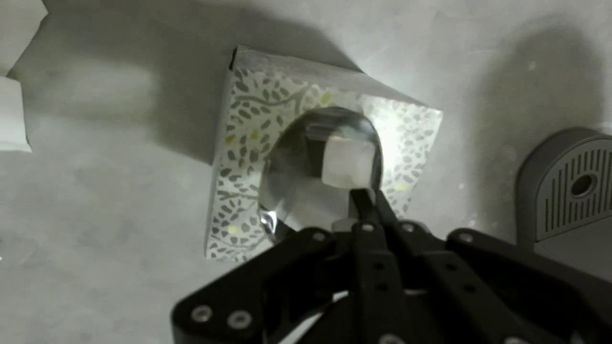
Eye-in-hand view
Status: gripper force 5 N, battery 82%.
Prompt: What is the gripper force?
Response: The gripper force is 5 N.

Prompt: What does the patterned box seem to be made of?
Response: Thin cardboard

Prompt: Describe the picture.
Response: A black gripper reaches over a leaf-patterned box with a shiny oval area on top, on a grey surface with a slotted grey object at the right and white pieces at the left.

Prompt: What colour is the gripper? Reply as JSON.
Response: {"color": "black"}

